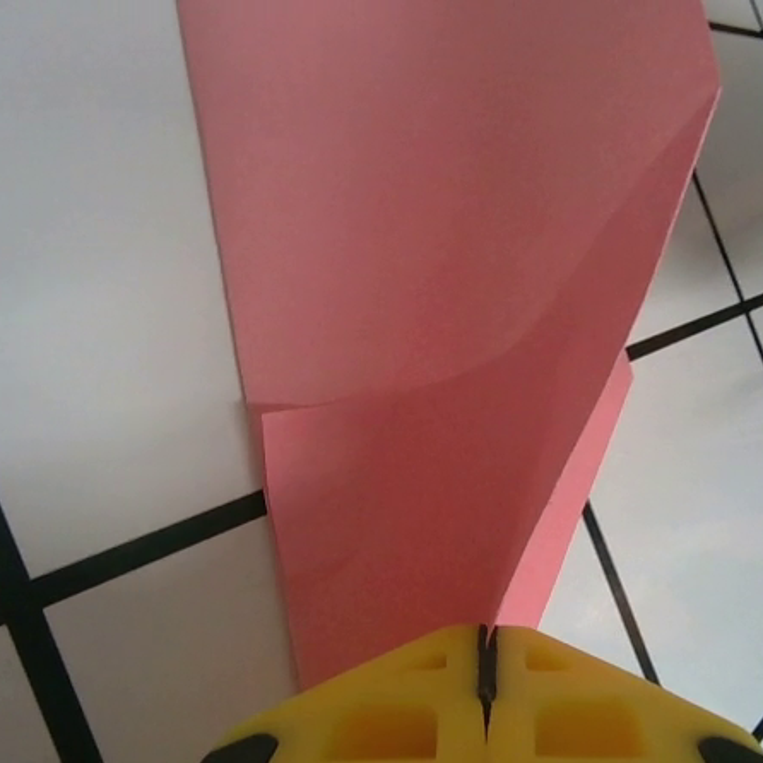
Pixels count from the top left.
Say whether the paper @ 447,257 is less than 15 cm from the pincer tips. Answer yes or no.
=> yes
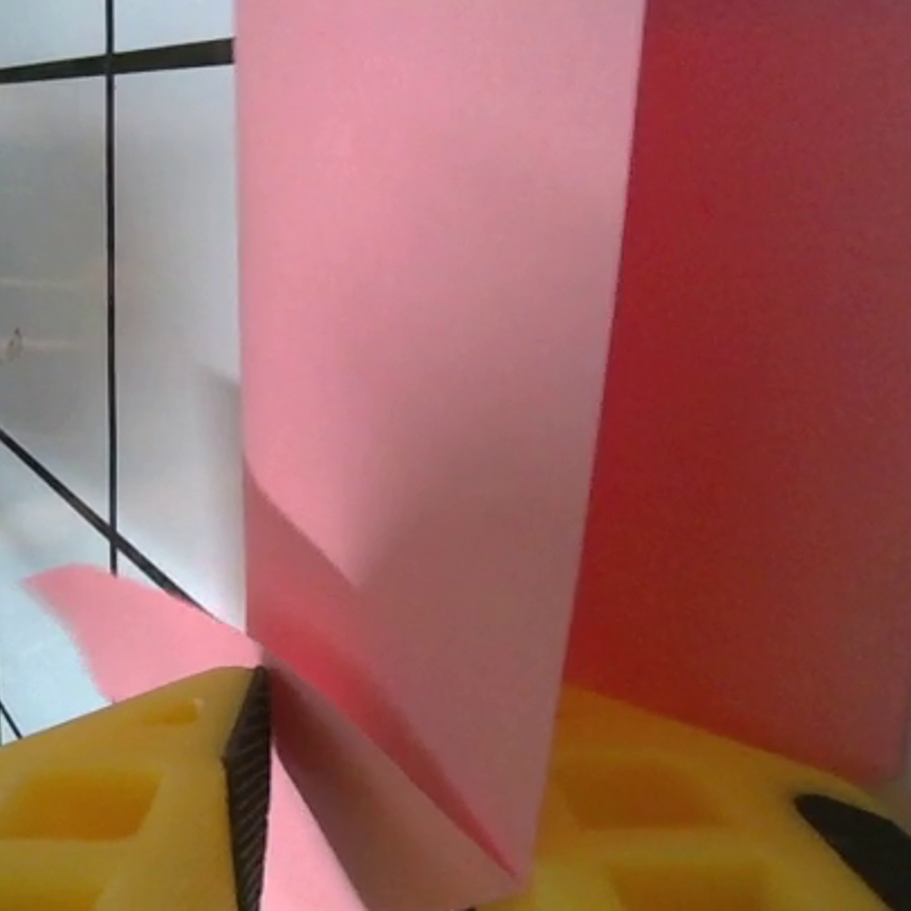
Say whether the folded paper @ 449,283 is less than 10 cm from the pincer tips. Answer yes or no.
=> yes
